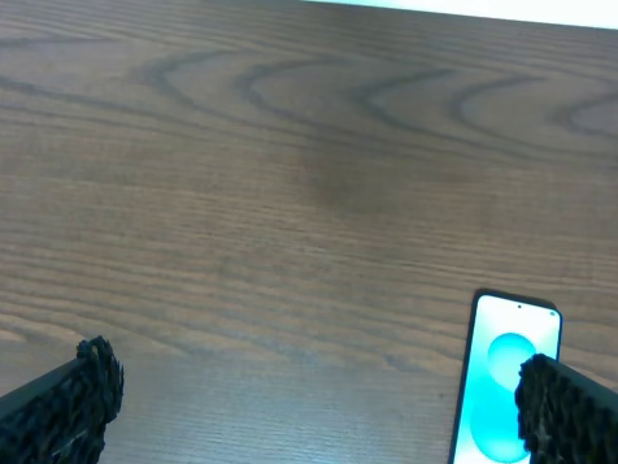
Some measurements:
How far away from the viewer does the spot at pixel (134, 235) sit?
37.6 cm

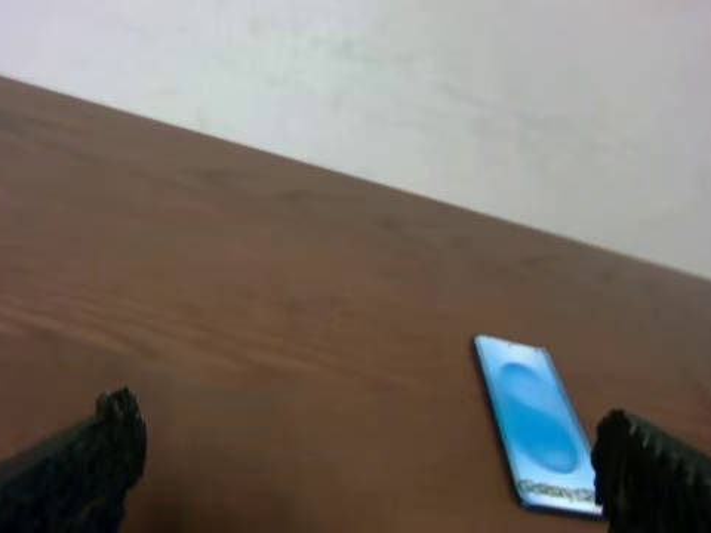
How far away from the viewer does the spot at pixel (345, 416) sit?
31.8 cm

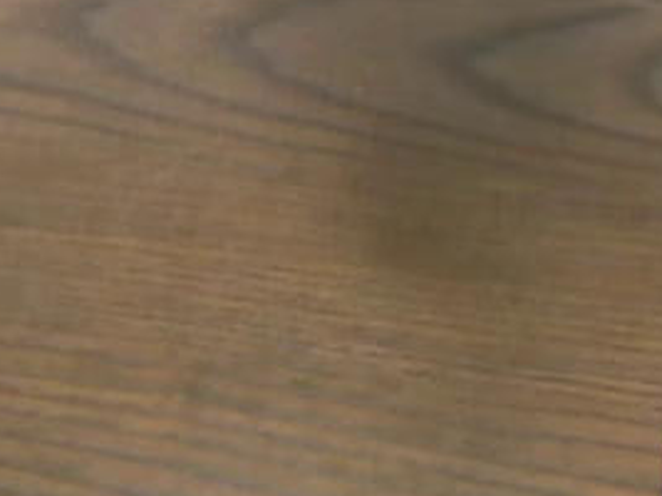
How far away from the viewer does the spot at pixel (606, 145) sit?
39.7 cm

